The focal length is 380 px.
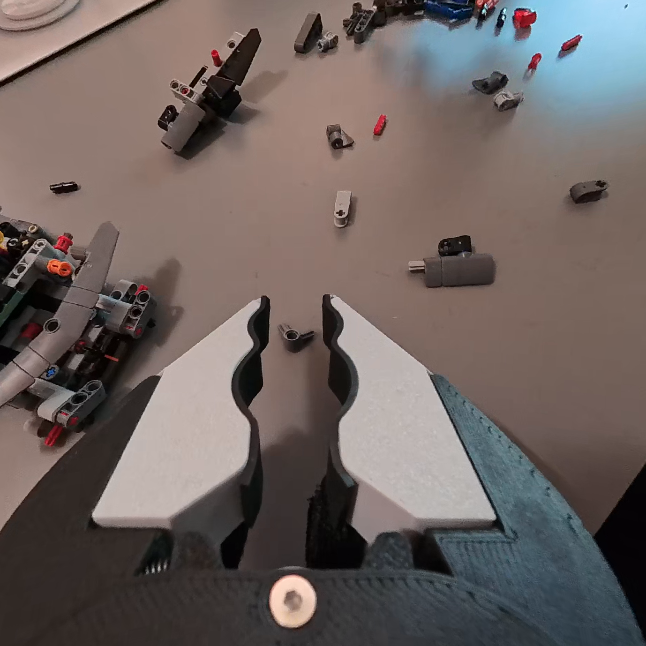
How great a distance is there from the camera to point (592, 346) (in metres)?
0.179

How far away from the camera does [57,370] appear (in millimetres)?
164

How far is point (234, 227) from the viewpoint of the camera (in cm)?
22.2

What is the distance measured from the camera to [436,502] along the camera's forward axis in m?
0.065

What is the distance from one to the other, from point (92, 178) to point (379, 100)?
0.202 metres

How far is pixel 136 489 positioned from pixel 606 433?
0.177 meters

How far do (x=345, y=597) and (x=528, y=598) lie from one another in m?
0.026

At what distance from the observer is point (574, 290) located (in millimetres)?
193

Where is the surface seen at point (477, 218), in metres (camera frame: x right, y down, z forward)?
(0.083, -0.056, 0.217)

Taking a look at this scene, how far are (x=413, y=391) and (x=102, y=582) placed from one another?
0.226ft

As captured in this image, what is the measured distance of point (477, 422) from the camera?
8.3 centimetres

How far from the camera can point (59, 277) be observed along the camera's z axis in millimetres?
189

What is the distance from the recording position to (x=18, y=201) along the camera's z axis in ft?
0.789

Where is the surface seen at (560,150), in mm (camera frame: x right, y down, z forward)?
(138, -100, 238)

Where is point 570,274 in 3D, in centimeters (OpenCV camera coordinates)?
(12.1, -2.3, 19.7)

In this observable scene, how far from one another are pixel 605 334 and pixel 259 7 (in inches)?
14.54

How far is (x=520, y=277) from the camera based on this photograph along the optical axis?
0.197 metres

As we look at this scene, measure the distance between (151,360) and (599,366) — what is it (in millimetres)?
207
